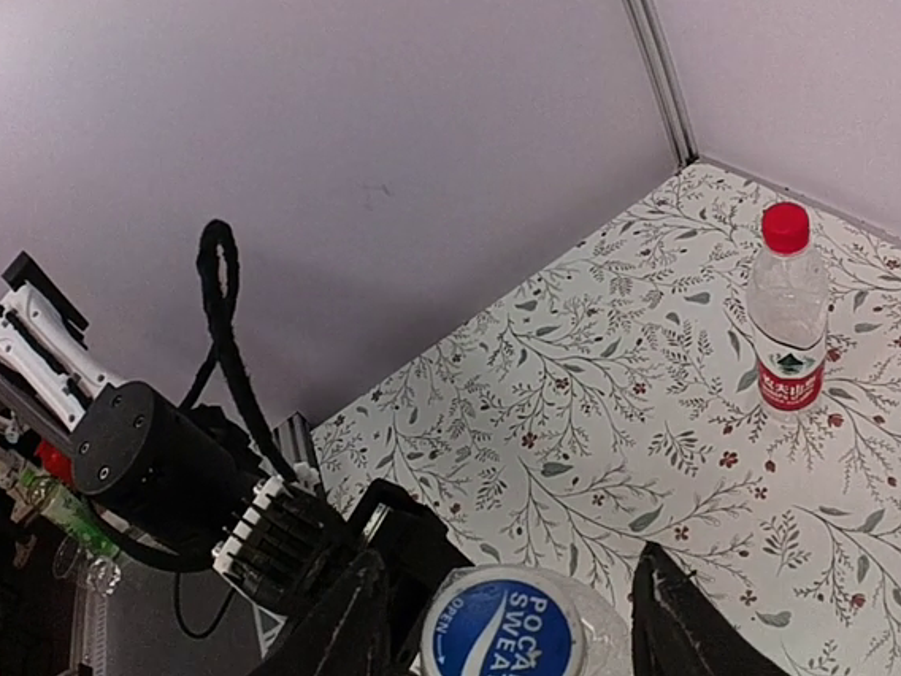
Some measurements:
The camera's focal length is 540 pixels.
> How far across, left or right, is the red-and-white label located at (790, 370) from the jaws?
right: 0.22 m
> Figure out whether the labelled bottle located at (787, 289) lies left or right of the hand.
right
> How far away along the pointing direction is the labelled bottle located at (787, 289) from the gripper fingertips?
approx. 0.24 m
> Is the gripper going to be short of the red-and-white label located at (790, 370) even after moving 0.6 m in the direction it points?
nope
> If I'm the end effector, what's the offset to the blue cap located at (502, 622) from my fingertips?
left: 0.00 m / down: 0.00 m / back: 0.01 m
